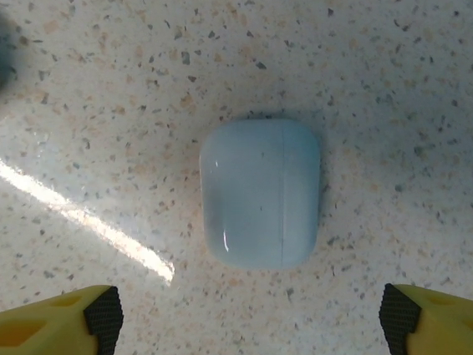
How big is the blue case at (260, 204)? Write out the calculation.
True size ≈ 5.7 cm
Endpoints: (259, 118), (262, 268)
Apparent size = sqrt((262 - 259)^2 + (268 - 118)^2) = 150 px
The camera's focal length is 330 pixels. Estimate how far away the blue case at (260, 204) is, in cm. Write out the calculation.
Depth = focal length * true size / apparent size = 330 * 5.7 / 150 = 12.5 cm
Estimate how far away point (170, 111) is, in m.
0.127
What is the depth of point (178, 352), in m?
0.162
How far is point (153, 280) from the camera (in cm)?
14.9
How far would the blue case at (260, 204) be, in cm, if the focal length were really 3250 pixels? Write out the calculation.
Depth = focal length * true size / apparent size = 3250 * 5.7 / 150 = 123.5 cm
